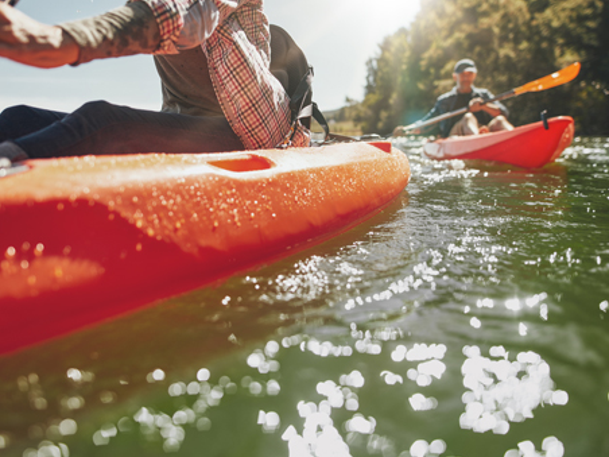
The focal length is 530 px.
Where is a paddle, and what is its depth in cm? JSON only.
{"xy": [507, 95], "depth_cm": 487.0}
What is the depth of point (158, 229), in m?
1.372
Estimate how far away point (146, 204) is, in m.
1.360
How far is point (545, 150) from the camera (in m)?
3.742
